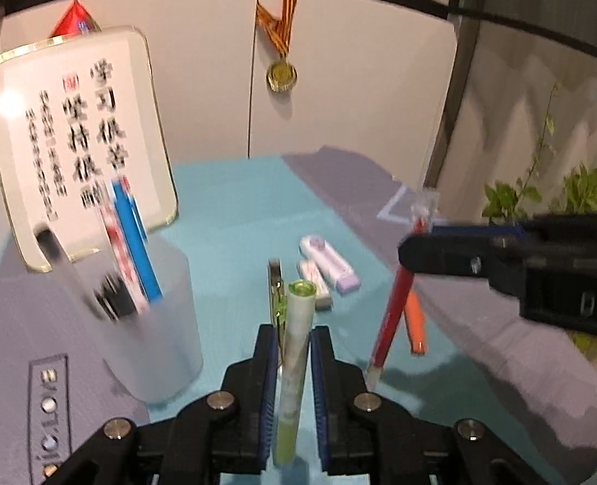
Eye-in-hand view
Query: Compute the norm of the vector from the green pen at column 293, row 348 to point column 434, row 101.
[1] 150.4 cm
[2] 88.5 cm
[3] 255.6 cm
[4] 434.3 cm
Result: [2] 88.5 cm
Query: In terms of distance from the camera, does point column 84, row 97 exceed the green pen at column 293, row 348?
[1] Yes
[2] No
Result: [1] Yes
Query: Range to point column 185, row 317?
[1] 18.4 cm
[2] 36.2 cm
Result: [1] 18.4 cm
Query: How far off is point column 434, row 101 from whoever took this picture?
[1] 50.3 cm
[2] 80.2 cm
Result: [2] 80.2 cm
Query: Range to point column 274, row 160?
[1] 15.5 cm
[2] 52.7 cm
[3] 28.6 cm
[4] 97.1 cm
Result: [2] 52.7 cm
Query: camera to point column 243, row 120 distance pls
[1] 142.6 cm
[2] 653.3 cm
[3] 66.6 cm
[4] 305.2 cm
Result: [3] 66.6 cm
